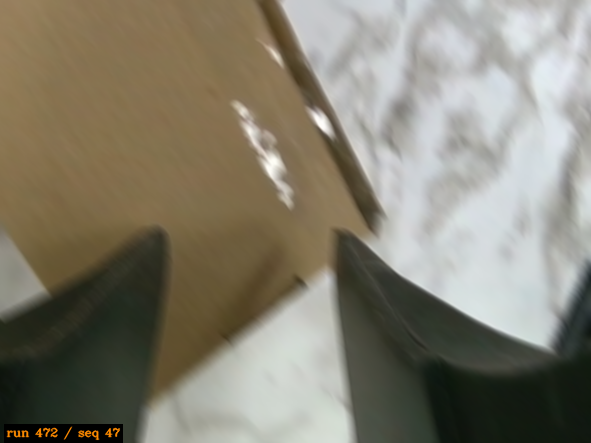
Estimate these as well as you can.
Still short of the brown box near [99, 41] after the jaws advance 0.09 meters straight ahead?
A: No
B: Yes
A
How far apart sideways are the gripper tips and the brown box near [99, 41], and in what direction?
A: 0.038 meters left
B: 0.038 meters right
A
